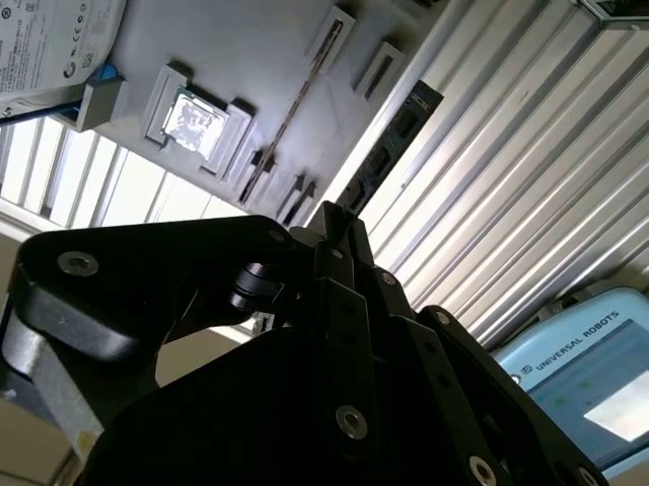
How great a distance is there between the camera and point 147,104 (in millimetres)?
278

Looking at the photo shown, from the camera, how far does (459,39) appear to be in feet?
0.848

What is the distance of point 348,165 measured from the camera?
0.986 feet

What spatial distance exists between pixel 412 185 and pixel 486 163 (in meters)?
0.056

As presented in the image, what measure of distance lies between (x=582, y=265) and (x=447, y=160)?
0.512 feet

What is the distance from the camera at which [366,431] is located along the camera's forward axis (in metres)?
0.062

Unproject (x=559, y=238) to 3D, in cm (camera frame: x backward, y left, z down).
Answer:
(-32.6, -19.3, -0.3)

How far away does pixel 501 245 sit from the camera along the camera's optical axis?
332 millimetres

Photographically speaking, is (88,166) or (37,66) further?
(88,166)

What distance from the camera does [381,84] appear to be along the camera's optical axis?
254 mm

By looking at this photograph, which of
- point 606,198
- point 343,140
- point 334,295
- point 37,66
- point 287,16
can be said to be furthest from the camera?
point 606,198

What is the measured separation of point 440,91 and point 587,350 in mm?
251

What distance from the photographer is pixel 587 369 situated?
349 mm

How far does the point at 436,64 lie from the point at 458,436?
25.7cm

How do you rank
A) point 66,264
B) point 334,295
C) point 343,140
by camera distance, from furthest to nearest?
point 343,140 > point 334,295 > point 66,264

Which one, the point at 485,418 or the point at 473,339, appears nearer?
the point at 485,418

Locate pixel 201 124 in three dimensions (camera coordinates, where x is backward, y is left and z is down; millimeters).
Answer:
(-273, 84, -81)

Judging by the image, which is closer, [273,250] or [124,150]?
[273,250]

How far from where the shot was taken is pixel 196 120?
0.894ft

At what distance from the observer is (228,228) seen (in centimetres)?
10.3

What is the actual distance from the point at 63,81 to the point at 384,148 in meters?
0.198

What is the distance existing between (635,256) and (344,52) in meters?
0.291

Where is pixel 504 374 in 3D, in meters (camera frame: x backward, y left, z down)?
(-0.100, -0.045, 0.033)
